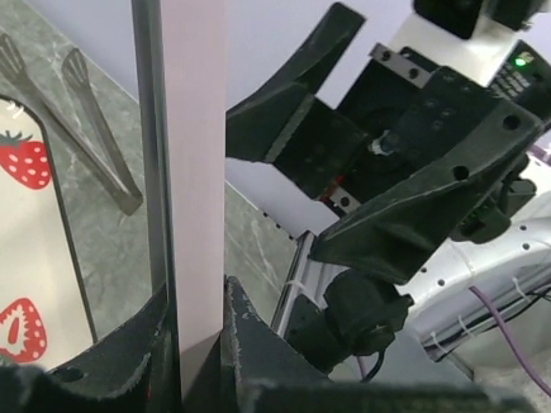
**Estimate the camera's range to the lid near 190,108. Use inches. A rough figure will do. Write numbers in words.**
three inches

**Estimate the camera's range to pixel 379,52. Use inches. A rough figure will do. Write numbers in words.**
eleven inches

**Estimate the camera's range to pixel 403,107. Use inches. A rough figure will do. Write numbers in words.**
eleven inches

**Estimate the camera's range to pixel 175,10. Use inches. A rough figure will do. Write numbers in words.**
three inches

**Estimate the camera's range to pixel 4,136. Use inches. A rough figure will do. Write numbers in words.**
twenty inches

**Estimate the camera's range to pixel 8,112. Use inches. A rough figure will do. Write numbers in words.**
twenty-one inches

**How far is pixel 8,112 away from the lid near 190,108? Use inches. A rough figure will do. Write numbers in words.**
twenty-one inches

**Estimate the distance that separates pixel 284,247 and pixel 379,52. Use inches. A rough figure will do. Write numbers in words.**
twenty-one inches

